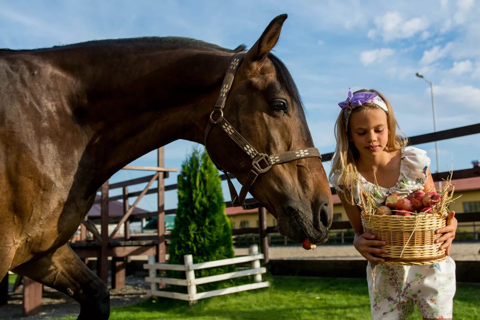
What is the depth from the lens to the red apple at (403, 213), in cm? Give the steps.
Edges: (395, 213), (411, 213)
Physical span across the view ≈ 7.5 cm
Span in the image = 411 - 395 = 16 px
Focal length ≈ 410 px
Depth = focal length * physical span / span in the image = 410 * 7.5 / 16 = 192.2 cm
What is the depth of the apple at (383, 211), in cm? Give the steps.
Edges: (375, 211), (392, 211)
Physical span across the view ≈ 8.3 cm
Span in the image = 392 - 375 = 17 px
Depth = focal length * physical span / span in the image = 410 * 8.3 / 17 = 200.2 cm
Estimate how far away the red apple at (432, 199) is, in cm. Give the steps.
Edges: (422, 198), (439, 198)
Physical span across the view ≈ 8.3 cm
Span in the image = 439 - 422 = 17 px
Depth = focal length * physical span / span in the image = 410 * 8.3 / 17 = 200.2 cm
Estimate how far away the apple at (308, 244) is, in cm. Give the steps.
Edges: (303, 241), (314, 249)
Physical span across the view ≈ 6.5 cm
Span in the image = sqrt((314 - 303)^2 + (249 - 241)^2) = 14 px
Depth = focal length * physical span / span in the image = 410 * 6.5 / 14 = 190.4 cm
